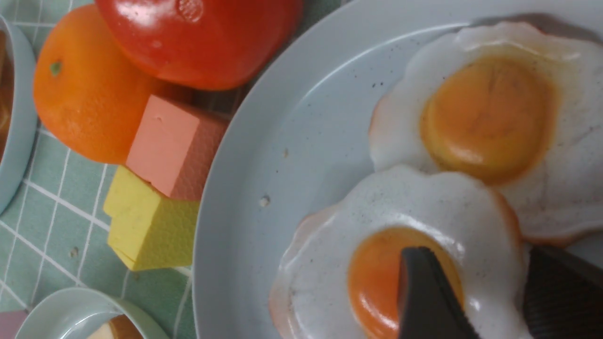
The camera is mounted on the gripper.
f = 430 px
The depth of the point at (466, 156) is thirteen centimetres.
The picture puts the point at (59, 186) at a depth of thirty centimetres.
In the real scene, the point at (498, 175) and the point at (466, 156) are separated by one centimetre, point to point.
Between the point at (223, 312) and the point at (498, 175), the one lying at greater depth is the point at (223, 312).
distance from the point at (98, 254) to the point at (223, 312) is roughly twelve centimetres
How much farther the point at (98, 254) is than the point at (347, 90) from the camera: ten centimetres.
